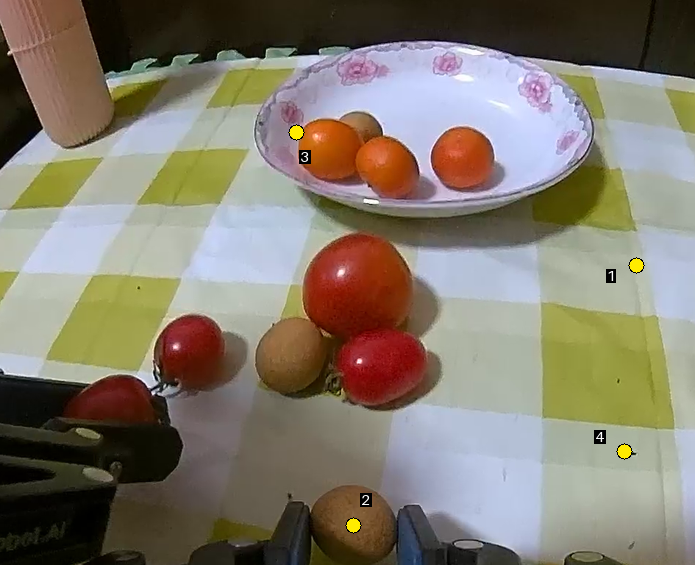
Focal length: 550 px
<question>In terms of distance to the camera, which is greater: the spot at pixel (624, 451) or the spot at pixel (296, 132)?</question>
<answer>The spot at pixel (296, 132).</answer>
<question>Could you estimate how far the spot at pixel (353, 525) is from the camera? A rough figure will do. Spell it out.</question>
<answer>Thirteen centimetres.</answer>
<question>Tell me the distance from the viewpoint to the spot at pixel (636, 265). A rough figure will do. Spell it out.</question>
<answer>Twenty-four centimetres.</answer>
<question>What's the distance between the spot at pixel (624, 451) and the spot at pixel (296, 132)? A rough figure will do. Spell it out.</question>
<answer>Twenty-four centimetres.</answer>
